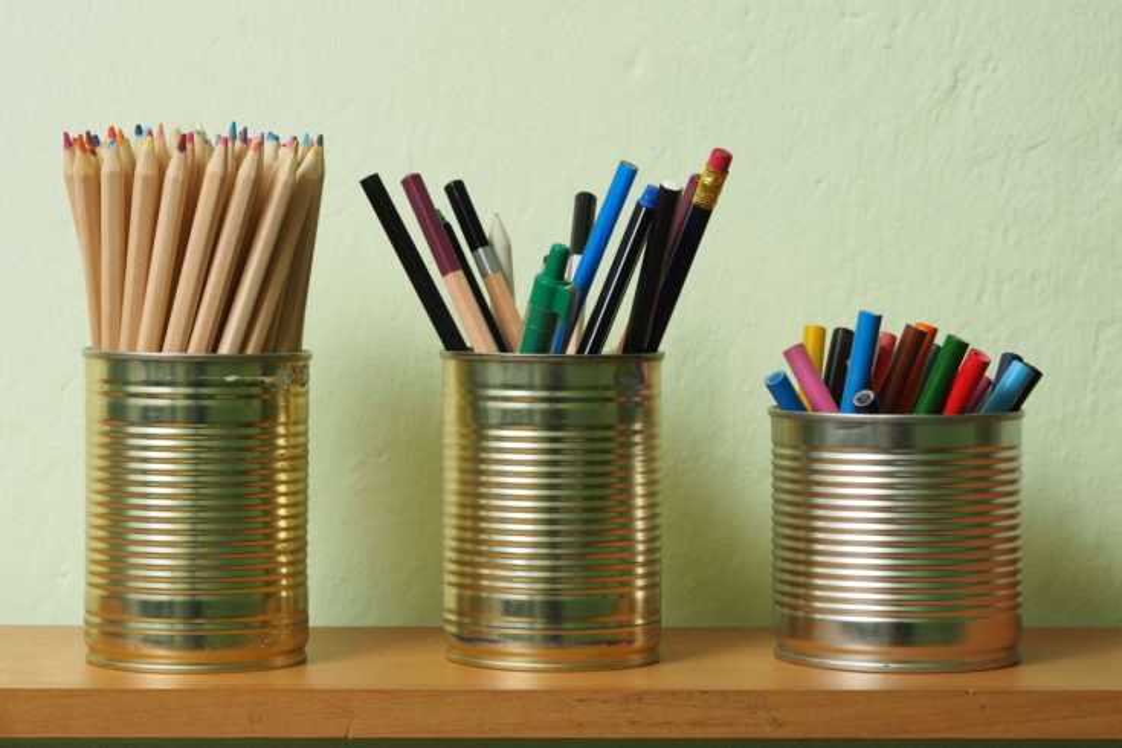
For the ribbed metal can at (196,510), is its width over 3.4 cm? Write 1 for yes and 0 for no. 1
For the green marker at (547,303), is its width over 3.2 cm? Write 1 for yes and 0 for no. 0
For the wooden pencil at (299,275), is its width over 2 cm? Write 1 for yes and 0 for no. 0
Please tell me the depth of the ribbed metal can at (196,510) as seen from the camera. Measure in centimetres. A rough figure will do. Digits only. 78
